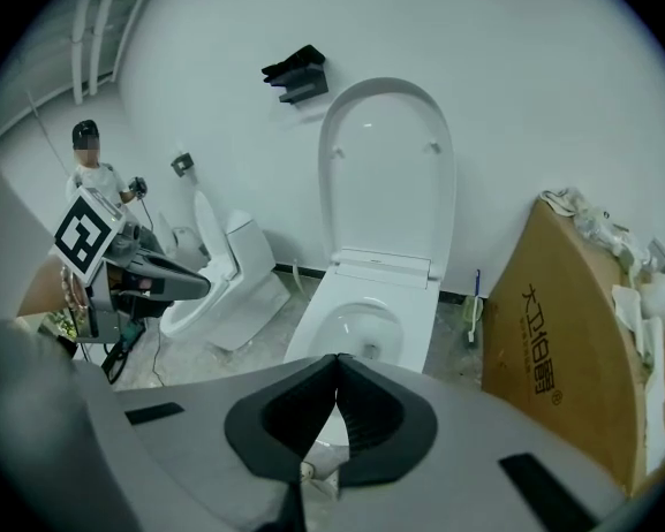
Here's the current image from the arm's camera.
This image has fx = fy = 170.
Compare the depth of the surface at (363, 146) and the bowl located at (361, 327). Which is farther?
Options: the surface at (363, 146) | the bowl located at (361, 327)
the bowl located at (361, 327)
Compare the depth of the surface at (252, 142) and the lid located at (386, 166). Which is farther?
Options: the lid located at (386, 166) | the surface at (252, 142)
the surface at (252, 142)
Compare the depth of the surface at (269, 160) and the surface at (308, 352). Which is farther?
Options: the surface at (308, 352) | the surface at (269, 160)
the surface at (269, 160)
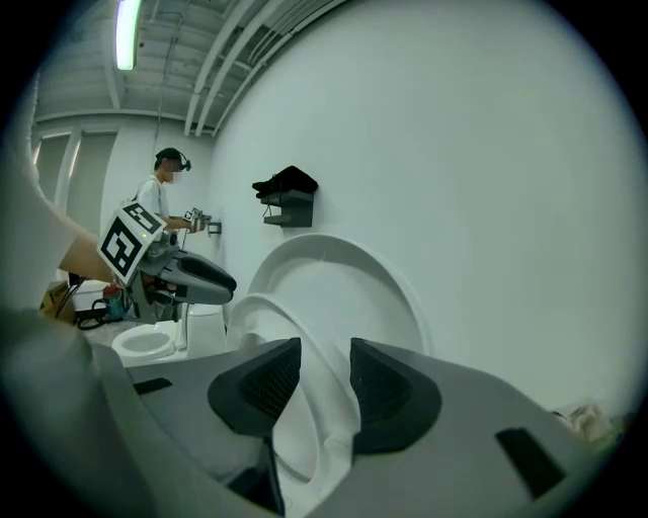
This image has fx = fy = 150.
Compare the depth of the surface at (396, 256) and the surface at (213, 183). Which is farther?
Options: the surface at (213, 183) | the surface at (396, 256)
the surface at (213, 183)
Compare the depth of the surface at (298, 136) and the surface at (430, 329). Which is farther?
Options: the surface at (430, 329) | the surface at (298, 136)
the surface at (298, 136)
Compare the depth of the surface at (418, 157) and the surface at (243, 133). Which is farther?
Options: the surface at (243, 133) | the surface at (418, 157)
the surface at (243, 133)
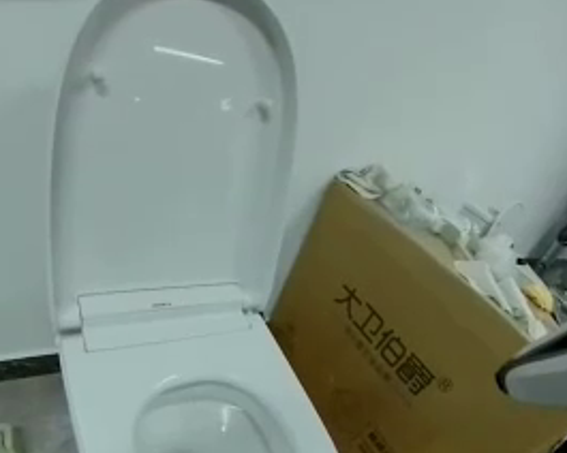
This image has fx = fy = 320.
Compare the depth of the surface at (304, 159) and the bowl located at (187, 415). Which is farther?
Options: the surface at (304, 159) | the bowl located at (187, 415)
the surface at (304, 159)
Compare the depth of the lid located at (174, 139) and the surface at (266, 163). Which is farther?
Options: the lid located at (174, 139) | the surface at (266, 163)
the surface at (266, 163)
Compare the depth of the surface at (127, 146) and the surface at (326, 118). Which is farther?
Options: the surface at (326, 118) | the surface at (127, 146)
the surface at (326, 118)
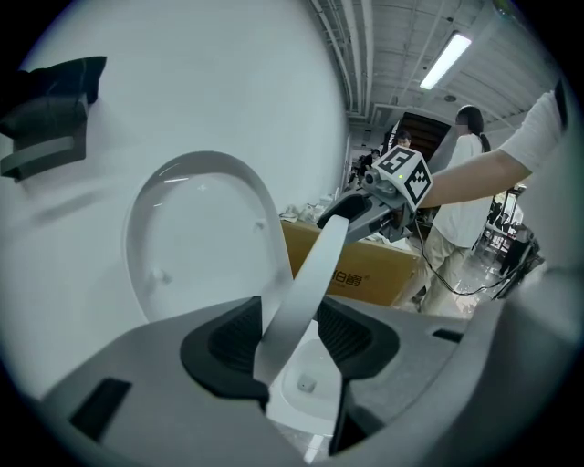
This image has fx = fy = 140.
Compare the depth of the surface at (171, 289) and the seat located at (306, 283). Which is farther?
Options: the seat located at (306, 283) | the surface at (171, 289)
the surface at (171, 289)
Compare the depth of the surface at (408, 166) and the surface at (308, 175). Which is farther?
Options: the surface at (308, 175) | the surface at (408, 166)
the surface at (308, 175)
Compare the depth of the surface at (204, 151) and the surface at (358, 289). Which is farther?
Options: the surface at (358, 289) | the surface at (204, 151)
the surface at (358, 289)
